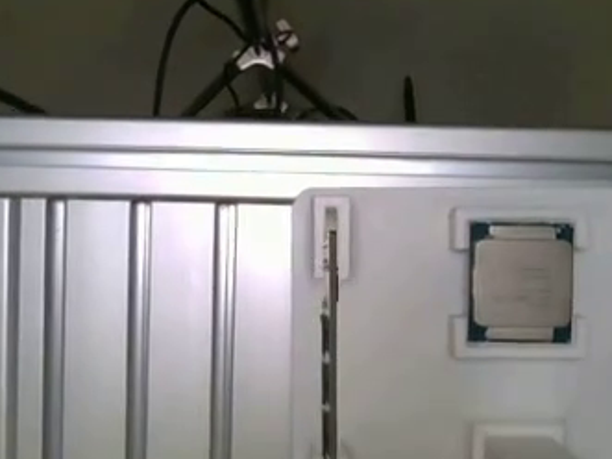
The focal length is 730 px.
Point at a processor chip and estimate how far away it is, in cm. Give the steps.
Position in the image: (522, 261)
Endpoints: (520, 340), (522, 224)
Size in pixels = √((522 − 520)² + (340 − 224)²) = 116 px
True size ≈ 5.0 cm
Depth = focal length × true size ÷ size in pixels = 730 × 5.0 ÷ 116 = 31.5 cm
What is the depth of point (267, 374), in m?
0.336
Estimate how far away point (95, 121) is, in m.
0.338
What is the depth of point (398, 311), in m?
0.327
